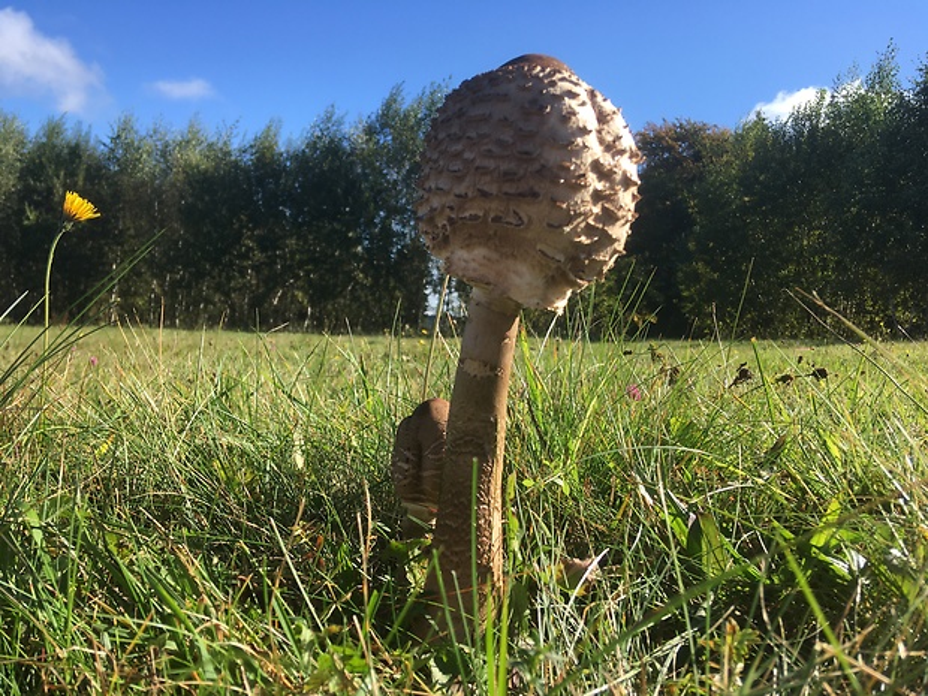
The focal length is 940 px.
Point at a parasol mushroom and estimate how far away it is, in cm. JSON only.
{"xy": [512, 253], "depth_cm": 28.3}
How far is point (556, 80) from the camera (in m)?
0.282
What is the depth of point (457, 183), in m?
0.280
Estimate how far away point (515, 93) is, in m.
0.278
